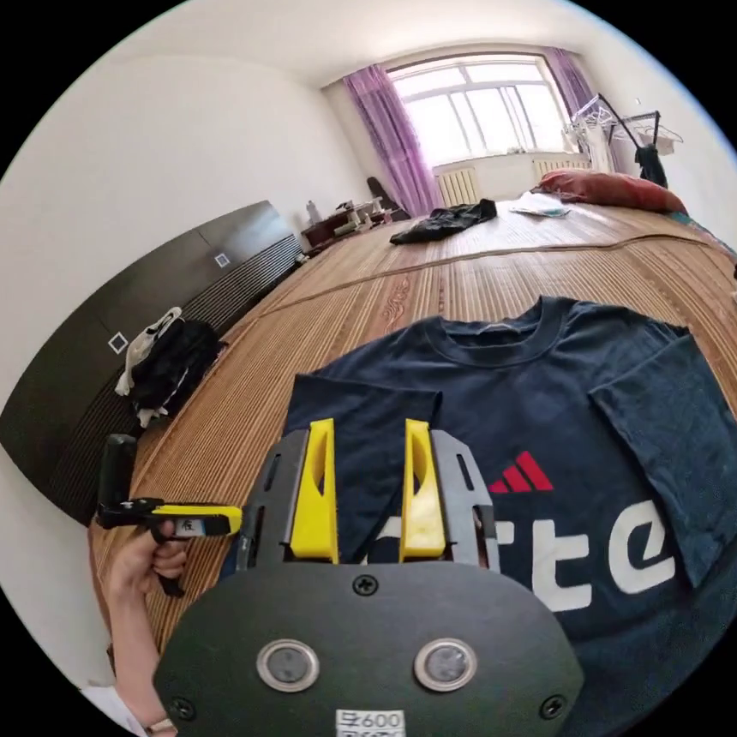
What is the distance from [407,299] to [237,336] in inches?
27.24

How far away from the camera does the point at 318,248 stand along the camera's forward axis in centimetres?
190.7

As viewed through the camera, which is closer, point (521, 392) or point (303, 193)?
point (521, 392)

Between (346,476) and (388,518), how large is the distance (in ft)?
0.233

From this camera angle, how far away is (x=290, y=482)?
72 millimetres

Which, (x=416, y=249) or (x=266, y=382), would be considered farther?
(x=416, y=249)

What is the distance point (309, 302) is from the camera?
745mm

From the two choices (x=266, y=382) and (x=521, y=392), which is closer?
(x=521, y=392)

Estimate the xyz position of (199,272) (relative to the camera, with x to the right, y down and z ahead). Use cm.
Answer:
(-96.4, -57.6, 113.5)

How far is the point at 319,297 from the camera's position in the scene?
0.745 meters

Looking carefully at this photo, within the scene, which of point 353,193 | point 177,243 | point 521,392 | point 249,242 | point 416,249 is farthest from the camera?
point 353,193

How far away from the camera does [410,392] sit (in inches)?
11.99

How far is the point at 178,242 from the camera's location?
3.370 ft

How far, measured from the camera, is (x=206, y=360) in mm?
744

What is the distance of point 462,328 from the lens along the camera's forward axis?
0.357 meters

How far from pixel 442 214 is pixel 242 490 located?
1.394 metres

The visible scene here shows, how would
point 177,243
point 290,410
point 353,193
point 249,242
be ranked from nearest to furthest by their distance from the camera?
point 290,410, point 177,243, point 249,242, point 353,193

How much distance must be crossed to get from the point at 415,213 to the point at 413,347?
13.150ft

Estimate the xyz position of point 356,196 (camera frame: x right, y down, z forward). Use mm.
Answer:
(-159, -2494, 3037)

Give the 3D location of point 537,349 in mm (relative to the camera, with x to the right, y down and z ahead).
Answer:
(220, -29, 271)

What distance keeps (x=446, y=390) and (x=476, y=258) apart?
1.381 ft

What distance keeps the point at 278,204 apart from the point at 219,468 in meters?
2.238

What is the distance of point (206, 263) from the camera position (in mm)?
1178
